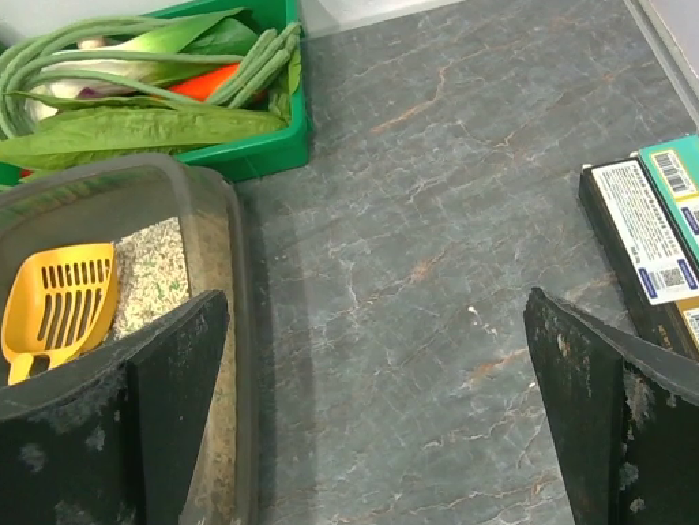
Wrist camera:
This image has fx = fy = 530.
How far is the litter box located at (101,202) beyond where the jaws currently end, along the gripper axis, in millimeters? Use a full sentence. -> In the pointing direction, the distance still to close between the jaws and the litter box located at (101,202) is 255 millimeters.
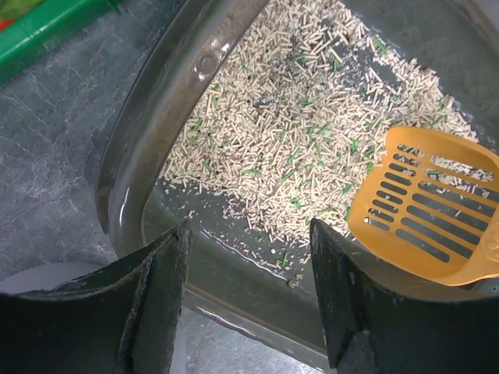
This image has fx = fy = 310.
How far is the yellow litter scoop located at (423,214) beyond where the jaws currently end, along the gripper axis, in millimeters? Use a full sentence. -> In the pointing direction, the distance still to close between the jaws and the yellow litter scoop located at (423,214) is 82 millimeters.
